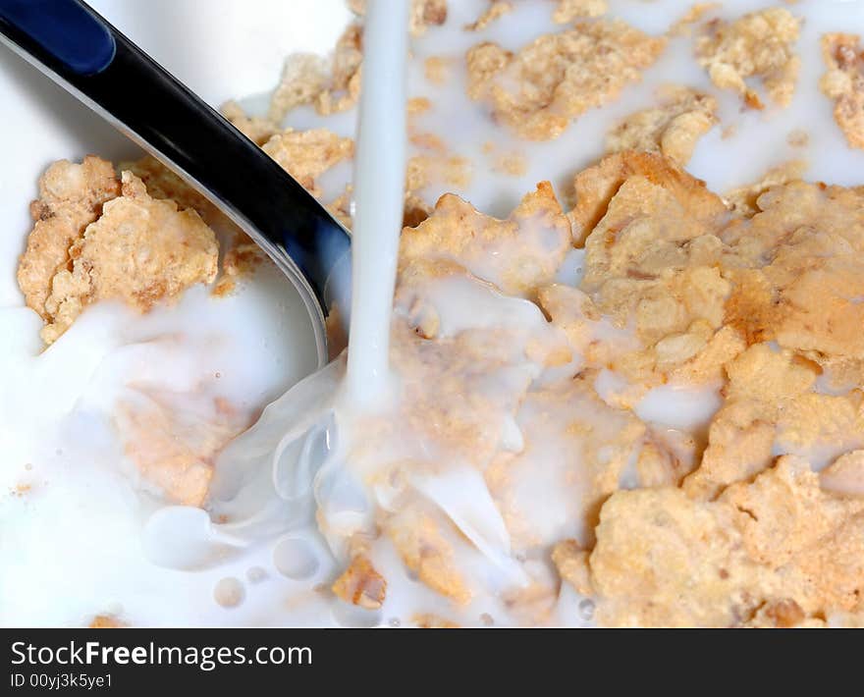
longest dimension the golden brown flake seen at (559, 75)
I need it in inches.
1.0in

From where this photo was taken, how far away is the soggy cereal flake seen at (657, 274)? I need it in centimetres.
19.6cm

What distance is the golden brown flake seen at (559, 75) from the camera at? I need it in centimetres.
21.7cm

